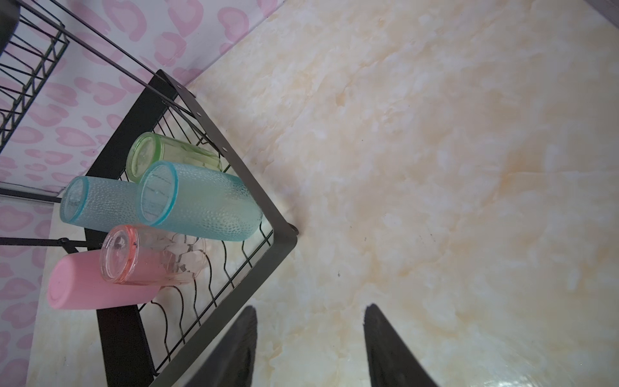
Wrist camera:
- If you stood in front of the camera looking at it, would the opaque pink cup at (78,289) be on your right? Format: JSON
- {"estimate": "yes"}
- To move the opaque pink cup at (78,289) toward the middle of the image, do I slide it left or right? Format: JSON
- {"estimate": "right"}
